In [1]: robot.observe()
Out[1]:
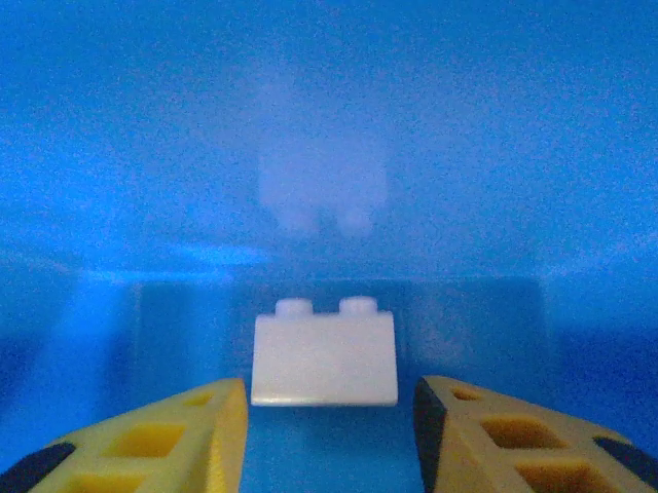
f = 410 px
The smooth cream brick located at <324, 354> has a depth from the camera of 9.7 centimetres.
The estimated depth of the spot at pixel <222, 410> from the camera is 7.4 centimetres.
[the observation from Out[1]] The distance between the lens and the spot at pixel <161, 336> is 12.7 centimetres.
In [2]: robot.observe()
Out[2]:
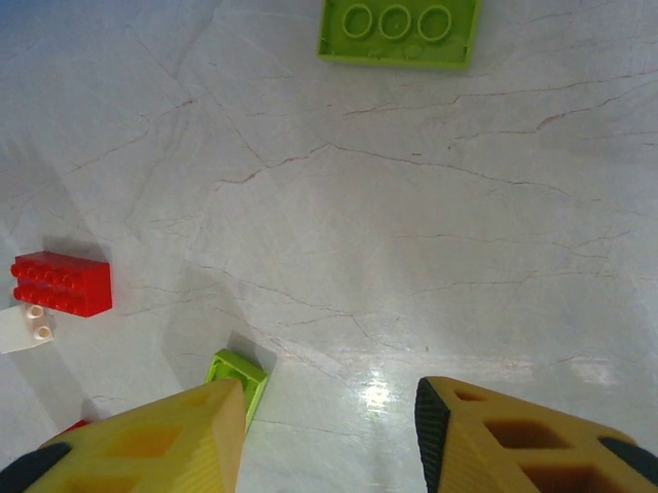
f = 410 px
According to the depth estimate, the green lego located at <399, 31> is 16.6 centimetres from the camera.
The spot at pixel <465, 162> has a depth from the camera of 17.4 centimetres.
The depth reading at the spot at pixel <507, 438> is 7.2 centimetres.
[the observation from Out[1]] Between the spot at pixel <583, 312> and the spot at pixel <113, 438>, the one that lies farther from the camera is the spot at pixel <583, 312>.
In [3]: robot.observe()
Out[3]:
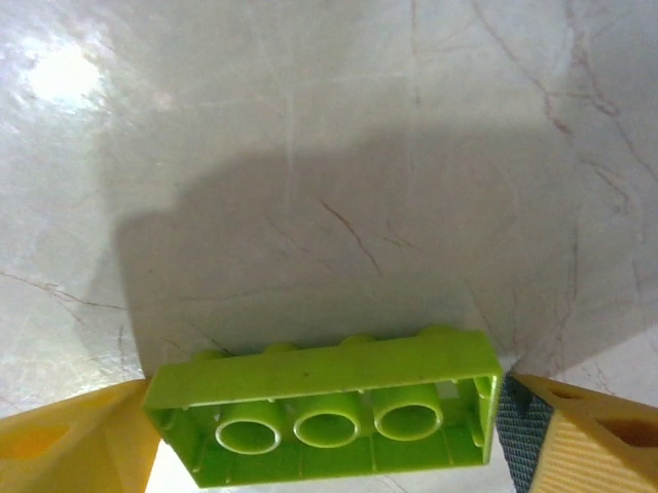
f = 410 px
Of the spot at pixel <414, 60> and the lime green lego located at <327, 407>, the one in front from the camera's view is the spot at pixel <414, 60>.
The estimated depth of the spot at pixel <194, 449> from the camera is 8.6 centimetres.
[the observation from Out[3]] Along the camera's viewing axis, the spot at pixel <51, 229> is 6.8 centimetres out.
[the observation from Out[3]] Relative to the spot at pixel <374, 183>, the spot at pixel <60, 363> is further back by 2.3 centimetres.
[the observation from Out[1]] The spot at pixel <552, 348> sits 11.4 centimetres from the camera.
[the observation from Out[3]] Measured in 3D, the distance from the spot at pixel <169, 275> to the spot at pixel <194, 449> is 4.0 centimetres.
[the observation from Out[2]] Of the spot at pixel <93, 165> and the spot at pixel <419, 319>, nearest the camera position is the spot at pixel <419, 319>.
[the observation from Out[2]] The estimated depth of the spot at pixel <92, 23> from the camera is 23.2 centimetres.
